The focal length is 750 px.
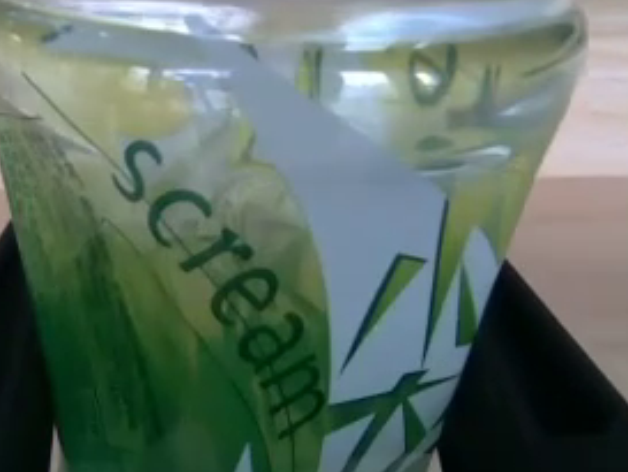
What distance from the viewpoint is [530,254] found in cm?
37.8

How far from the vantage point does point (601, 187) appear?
17.29 inches

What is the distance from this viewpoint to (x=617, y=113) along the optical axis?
43.8cm

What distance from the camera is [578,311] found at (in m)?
0.34

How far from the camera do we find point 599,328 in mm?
326
